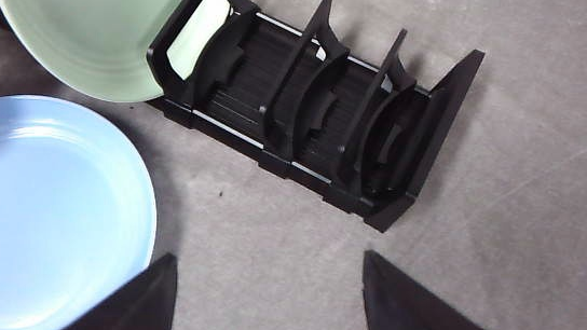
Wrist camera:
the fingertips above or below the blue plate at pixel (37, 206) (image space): below
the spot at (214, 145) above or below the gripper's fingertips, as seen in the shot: above
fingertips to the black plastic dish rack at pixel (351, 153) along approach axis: 7 in
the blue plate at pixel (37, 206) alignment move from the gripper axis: left: 6 in; down: 3 in
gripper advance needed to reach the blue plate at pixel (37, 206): 8 in
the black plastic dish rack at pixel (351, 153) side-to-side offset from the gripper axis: right: 2 in
